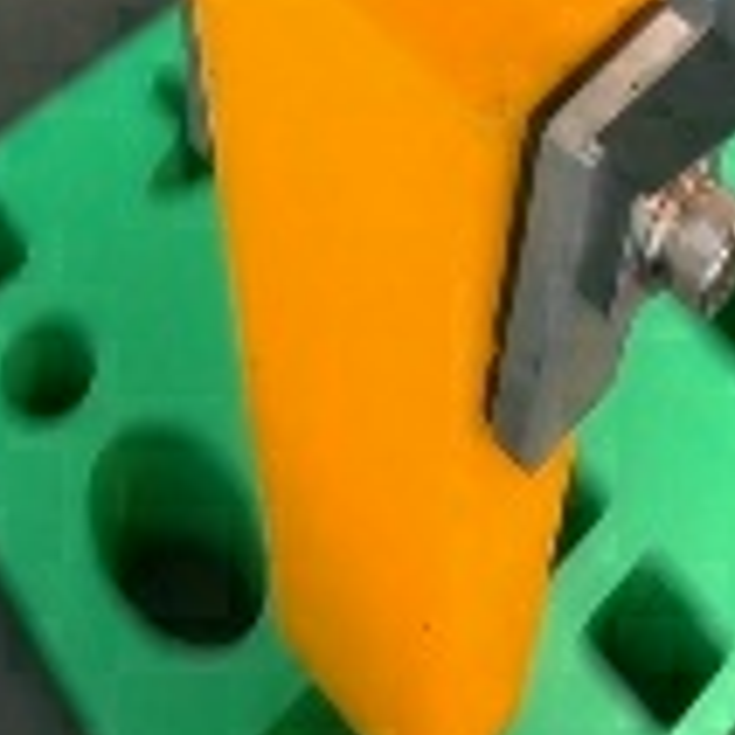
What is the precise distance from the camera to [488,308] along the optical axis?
12.7 cm

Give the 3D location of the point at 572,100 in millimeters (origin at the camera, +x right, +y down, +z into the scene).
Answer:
(20, -20, 110)

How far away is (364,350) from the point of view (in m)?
0.147

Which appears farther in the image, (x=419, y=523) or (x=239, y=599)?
(x=239, y=599)

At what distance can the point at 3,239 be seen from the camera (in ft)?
1.051

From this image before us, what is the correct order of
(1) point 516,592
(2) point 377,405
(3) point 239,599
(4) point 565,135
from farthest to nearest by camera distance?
(3) point 239,599 → (1) point 516,592 → (2) point 377,405 → (4) point 565,135

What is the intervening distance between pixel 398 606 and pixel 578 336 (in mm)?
67

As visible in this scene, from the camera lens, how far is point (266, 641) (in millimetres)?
254

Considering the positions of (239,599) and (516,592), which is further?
(239,599)

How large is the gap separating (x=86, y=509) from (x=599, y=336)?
0.565 ft

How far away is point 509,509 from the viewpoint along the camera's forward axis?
0.552 feet

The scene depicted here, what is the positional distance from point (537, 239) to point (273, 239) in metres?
0.046

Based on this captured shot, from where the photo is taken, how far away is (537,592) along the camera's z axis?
20.5 centimetres

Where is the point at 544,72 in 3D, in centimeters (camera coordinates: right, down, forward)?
(1.7, -2.2, 10.9)

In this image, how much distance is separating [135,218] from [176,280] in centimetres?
2.2

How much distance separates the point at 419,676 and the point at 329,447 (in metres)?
0.040

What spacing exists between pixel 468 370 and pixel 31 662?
20.8 cm

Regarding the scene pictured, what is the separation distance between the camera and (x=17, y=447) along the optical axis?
275 millimetres

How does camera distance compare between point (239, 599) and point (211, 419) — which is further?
point (239, 599)

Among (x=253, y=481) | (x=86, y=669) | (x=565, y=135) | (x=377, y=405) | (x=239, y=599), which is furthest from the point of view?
(x=239, y=599)

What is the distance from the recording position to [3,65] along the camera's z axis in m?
0.380

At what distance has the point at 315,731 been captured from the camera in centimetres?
26.4

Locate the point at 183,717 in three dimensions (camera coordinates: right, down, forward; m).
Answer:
(-0.042, 0.060, 0.245)
